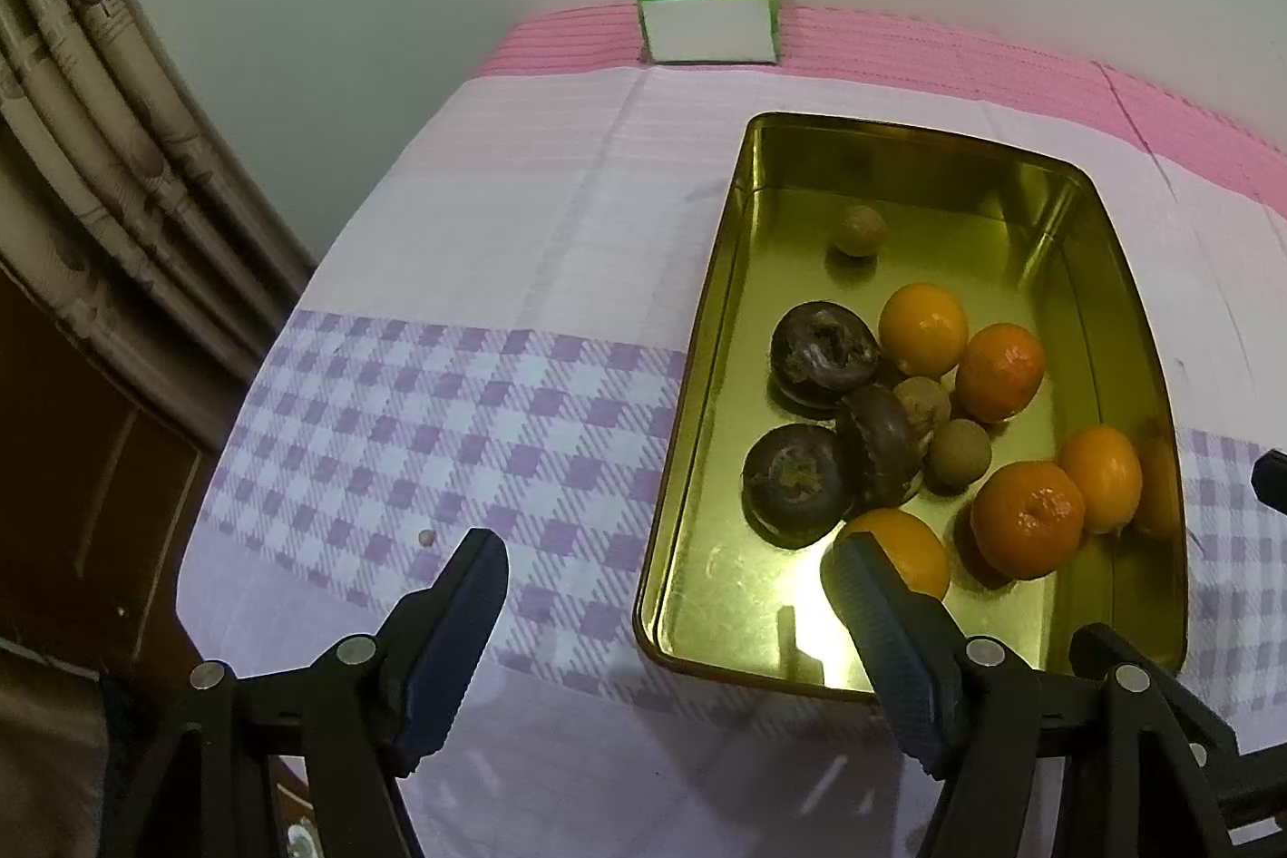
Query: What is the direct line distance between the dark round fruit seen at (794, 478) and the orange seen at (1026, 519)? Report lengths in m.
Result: 0.079 meters
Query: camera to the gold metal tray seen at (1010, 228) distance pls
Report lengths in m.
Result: 0.243 meters
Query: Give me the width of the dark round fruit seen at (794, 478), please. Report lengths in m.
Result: 0.034 meters
